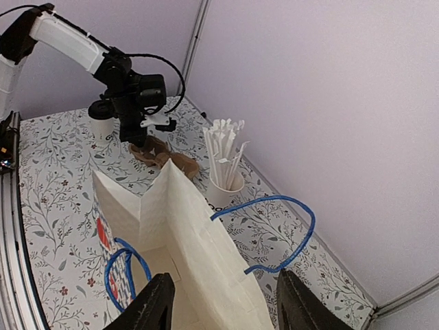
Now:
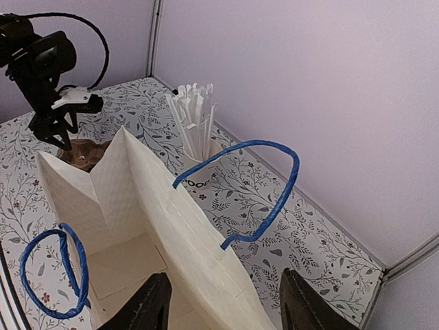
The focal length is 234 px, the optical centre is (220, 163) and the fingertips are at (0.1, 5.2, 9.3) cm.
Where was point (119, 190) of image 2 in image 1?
[154, 210]
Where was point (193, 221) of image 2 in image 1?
[223, 249]
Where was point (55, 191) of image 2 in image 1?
[100, 204]
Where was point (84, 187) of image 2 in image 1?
[130, 206]
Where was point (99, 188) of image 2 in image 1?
[143, 208]
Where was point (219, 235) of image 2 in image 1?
[244, 263]
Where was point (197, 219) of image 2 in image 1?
[227, 248]
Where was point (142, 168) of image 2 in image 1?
[181, 196]
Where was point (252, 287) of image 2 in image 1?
[264, 305]
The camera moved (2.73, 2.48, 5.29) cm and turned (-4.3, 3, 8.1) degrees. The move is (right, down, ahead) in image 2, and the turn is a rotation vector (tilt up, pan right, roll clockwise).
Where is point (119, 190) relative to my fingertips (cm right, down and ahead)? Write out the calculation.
In image 1: (154, 210)
Lens distortion: too large to triangulate
Estimated depth ≈ 29.8 cm
Right of the camera ≈ -13.8 cm
Down from the camera ≈ 3.7 cm
From the fingertips = (right, down, depth) − fingertips = (-13.8, 3.7, 29.8) − (0.1, 5.2, 9.3) = (-13.9, -1.5, 20.5) cm
Between the fingers? no
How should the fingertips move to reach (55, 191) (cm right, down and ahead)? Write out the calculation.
In image 1: (100, 204)
Lens distortion: too large to triangulate
Estimated depth ≈ 21.7 cm
Right of the camera ≈ -18.6 cm
Down from the camera ≈ 3.2 cm
From the fingertips = (right, down, depth) − fingertips = (-18.6, 3.2, 21.7) − (0.1, 5.2, 9.3) = (-18.7, -2.0, 12.4) cm
Between the fingers? no
